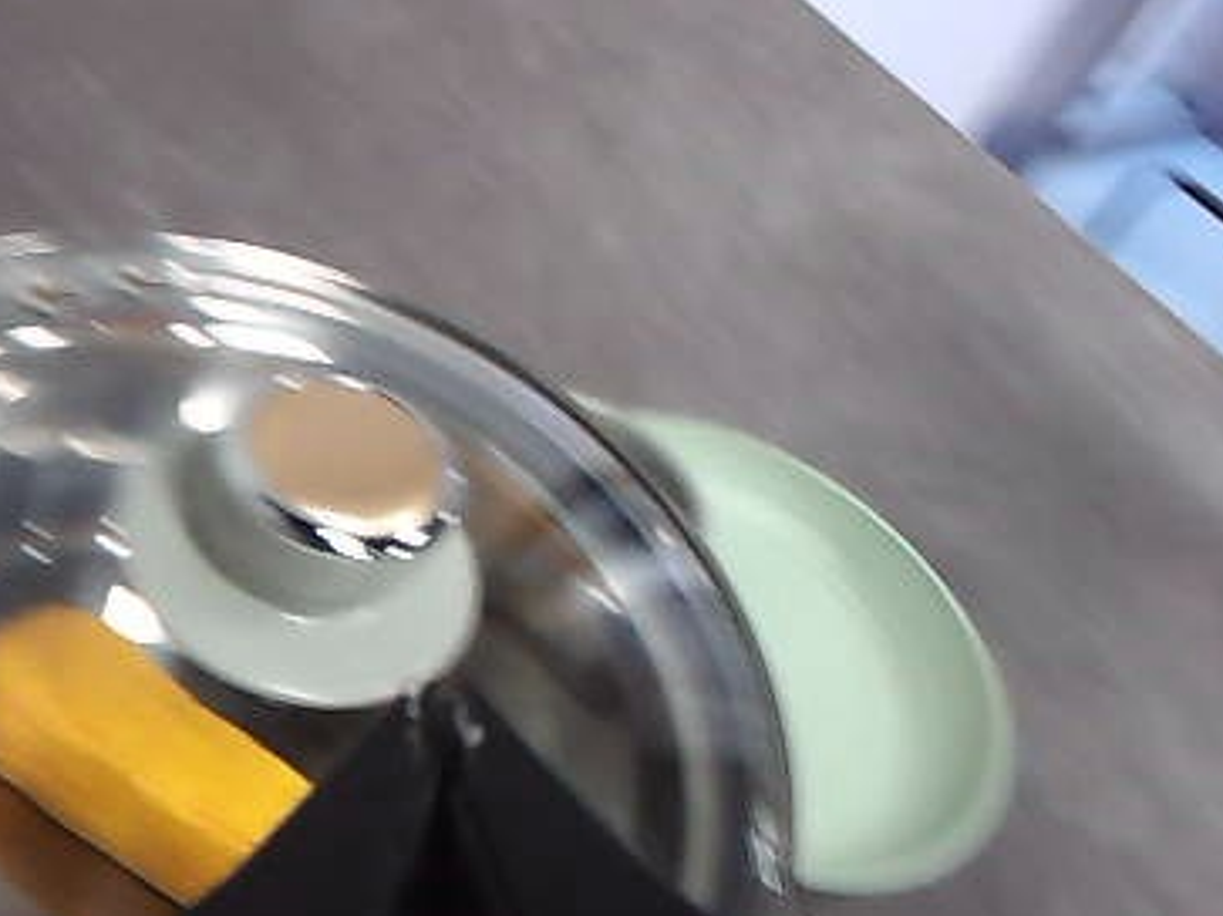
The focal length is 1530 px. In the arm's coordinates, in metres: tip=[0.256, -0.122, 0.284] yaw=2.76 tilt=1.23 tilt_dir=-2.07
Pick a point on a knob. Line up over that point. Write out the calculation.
Knob: pixel (321, 500)
Going straight down, the gripper lands: below the image
Offset right in the image: about 0.004 m
Offset up in the image: about 0.106 m
Image right, in the arm's axes = (cos(yaw), sin(yaw)) = (cos(2.76), sin(2.76)) = (-0.928, 0.372)
Image up, in the arm's axes = (-sin(yaw), cos(yaw)) = (-0.372, -0.928)
Move = offset right * image right + offset up * image up = 0.004 * (-0.928, 0.372) + 0.106 * (-0.372, -0.928) = (-0.043, -0.097) m
New position = tip + move = (0.256, -0.122) + (-0.043, -0.097) = (0.213, -0.219) m
Length of the move = sqrt((-0.043)^2 + (-0.097)^2) = 0.106 m
Lined up before the move (within 0.02 m)? 0.106 >= 0.02, so no
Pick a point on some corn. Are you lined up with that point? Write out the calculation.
Corn: pixel (129, 745)
Going straight down, the gripper lands: below the image
Offset right in the image: about -0.015 m
Offset up in the image: about 0.108 m
Image right, in the arm's axes = (cos(yaw), sin(yaw)) = (cos(2.76), sin(2.76)) = (-0.928, 0.372)
Image up, in the arm's axes = (-sin(yaw), cos(yaw)) = (-0.372, -0.928)
Move = offset right * image right + offset up * image up = -0.015 * (-0.928, 0.372) + 0.108 * (-0.372, -0.928) = (-0.026, -0.106) m
New position = tip + move = (0.256, -0.122) + (-0.026, -0.106) = (0.230, -0.228) m
Length of the move = sqrt((-0.026)^2 + (-0.106)^2) = 0.109 m
Lined up (within 0.02 m)? 0.109 >= 0.02, so no
